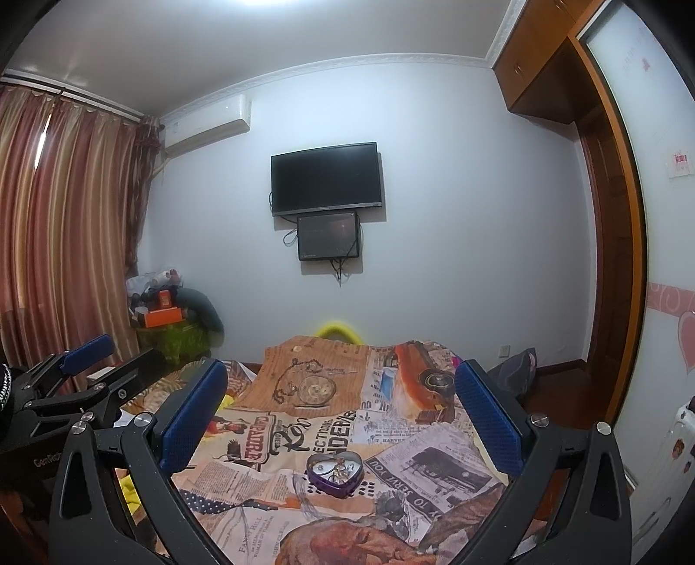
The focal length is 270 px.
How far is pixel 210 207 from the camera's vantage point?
72.70 inches

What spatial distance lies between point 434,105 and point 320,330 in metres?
1.783

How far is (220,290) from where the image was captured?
1894mm

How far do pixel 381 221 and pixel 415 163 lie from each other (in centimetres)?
46.3

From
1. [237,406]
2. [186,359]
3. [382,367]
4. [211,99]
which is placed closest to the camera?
[237,406]

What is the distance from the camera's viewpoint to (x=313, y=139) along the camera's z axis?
5.427ft

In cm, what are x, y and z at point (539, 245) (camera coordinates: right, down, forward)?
(139.0, -29.2, 146.4)

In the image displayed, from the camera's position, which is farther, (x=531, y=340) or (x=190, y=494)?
(x=531, y=340)

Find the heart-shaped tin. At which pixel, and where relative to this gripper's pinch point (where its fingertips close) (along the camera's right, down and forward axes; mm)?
[335,471], offset (-7, 284, 259)

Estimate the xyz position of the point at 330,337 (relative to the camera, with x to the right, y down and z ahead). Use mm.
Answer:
(-53, 338, 1787)

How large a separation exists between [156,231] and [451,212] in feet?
7.813

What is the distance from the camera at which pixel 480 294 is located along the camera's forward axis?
159.0cm

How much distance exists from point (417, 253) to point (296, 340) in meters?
0.957

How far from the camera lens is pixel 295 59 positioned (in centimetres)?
146.5

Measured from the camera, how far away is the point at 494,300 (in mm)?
1575

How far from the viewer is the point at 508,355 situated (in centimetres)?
160.3

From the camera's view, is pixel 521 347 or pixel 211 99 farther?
pixel 211 99

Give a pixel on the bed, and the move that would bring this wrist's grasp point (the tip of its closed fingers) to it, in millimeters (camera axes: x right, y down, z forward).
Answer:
(390,512), offset (78, 306, 167)

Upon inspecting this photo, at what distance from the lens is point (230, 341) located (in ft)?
6.334
